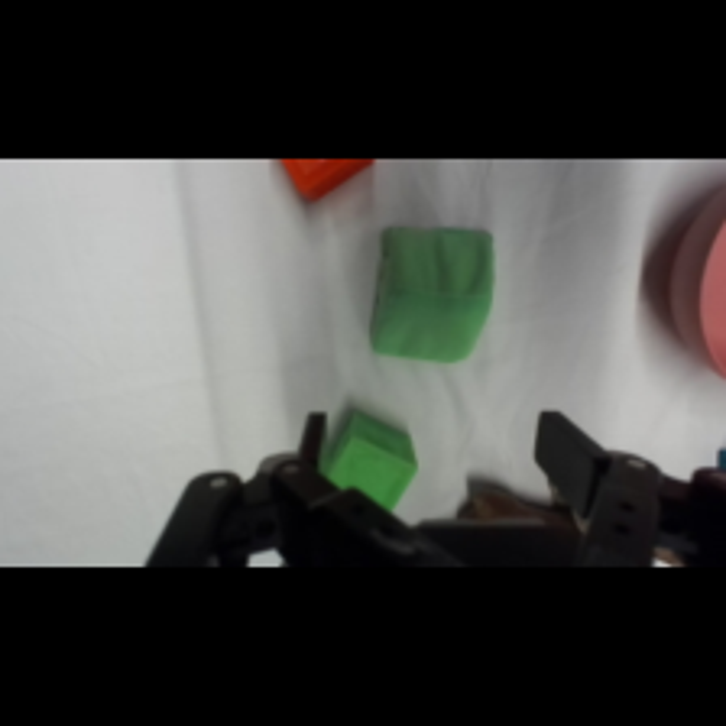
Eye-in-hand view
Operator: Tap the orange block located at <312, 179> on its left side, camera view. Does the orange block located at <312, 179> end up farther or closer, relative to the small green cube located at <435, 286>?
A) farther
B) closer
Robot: B) closer
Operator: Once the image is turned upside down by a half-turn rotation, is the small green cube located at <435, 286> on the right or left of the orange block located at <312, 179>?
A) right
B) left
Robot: B) left
